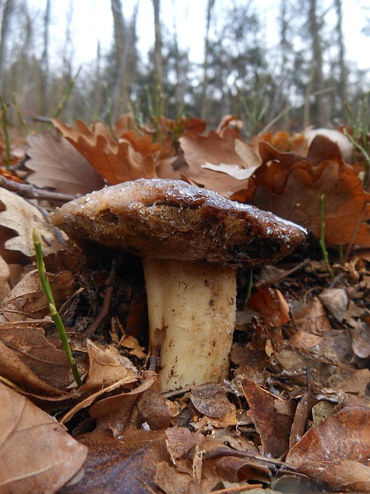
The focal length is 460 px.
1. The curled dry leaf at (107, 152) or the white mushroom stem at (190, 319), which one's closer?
white mushroom stem
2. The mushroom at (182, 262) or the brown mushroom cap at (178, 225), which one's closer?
brown mushroom cap
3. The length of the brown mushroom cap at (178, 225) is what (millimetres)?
86
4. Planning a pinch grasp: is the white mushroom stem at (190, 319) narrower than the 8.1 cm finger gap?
Yep
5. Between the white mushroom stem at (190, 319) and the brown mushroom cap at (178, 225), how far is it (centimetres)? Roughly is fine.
5
